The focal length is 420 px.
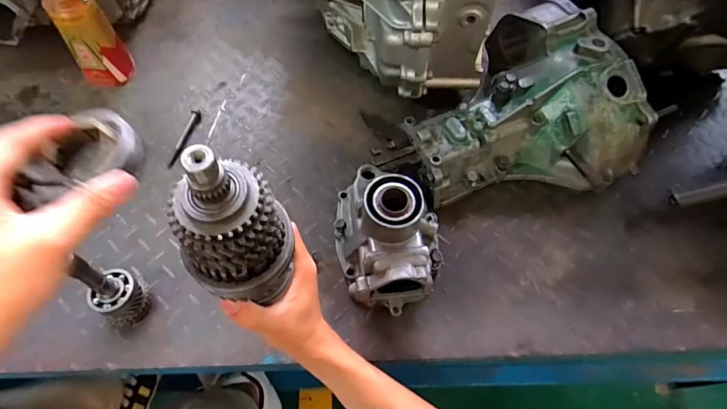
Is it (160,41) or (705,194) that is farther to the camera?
(160,41)

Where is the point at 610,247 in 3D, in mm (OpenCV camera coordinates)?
(336, 58, 577)

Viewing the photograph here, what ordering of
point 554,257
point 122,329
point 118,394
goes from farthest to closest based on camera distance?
point 118,394
point 554,257
point 122,329

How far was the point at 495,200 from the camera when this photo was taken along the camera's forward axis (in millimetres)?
620

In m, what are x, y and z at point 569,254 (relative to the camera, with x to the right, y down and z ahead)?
(0.279, 0.067, 0.575)

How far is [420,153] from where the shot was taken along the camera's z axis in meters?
0.554

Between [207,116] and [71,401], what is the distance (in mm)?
484

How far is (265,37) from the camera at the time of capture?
0.779 meters

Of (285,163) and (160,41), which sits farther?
(160,41)

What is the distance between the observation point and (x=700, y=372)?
98.0 centimetres

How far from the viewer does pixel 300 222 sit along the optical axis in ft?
1.897

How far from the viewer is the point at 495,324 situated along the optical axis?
0.519 metres

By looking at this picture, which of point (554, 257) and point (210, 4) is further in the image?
point (210, 4)

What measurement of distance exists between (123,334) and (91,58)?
42.3 cm

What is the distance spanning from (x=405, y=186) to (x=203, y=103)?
1.364 feet

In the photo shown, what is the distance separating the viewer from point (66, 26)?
596 mm

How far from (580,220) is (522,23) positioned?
29.3cm

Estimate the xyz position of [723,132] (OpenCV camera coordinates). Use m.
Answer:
(0.599, -0.121, 0.701)

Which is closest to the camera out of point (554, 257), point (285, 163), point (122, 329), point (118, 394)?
point (122, 329)

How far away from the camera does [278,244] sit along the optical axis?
0.994 feet

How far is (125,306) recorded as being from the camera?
0.484 m

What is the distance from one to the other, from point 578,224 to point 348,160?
0.341 m

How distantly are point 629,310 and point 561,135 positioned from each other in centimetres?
24.0
